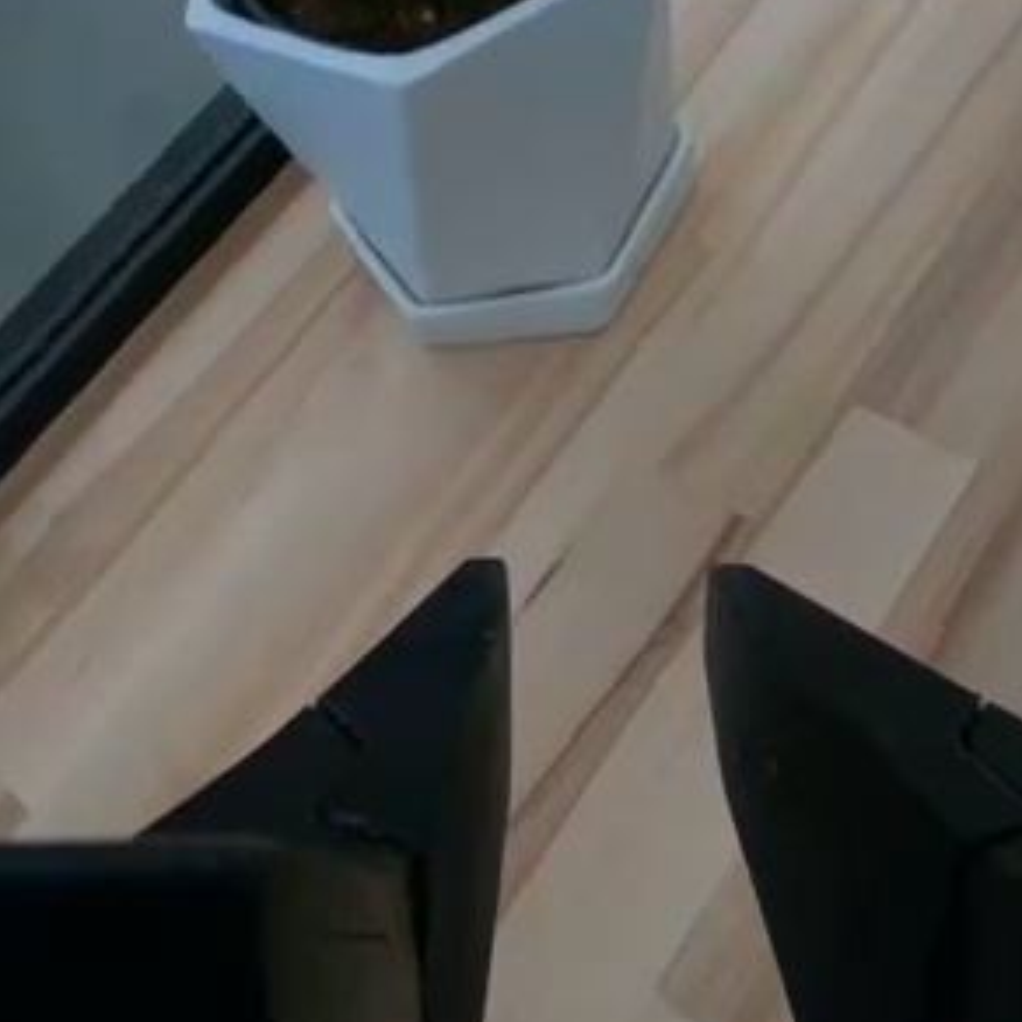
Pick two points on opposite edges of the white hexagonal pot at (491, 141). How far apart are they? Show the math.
Real size ≈ 12.0 cm
Edges: (245, 98), (666, 49)
Size in the image = √((666 - 245)² + (98 - 49)²) = 424 px
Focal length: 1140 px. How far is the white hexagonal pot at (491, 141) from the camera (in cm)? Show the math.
Depth = focal length · real size / size in the image = 1140 · 12.0 / 424 = 32.3 cm
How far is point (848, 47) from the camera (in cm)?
42.5
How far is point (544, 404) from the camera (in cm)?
38.3
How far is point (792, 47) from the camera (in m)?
0.43
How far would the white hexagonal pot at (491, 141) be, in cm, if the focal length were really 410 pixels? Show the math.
Depth = focal length · real size / size in the image = 410 · 12.0 / 424 = 11.6 cm
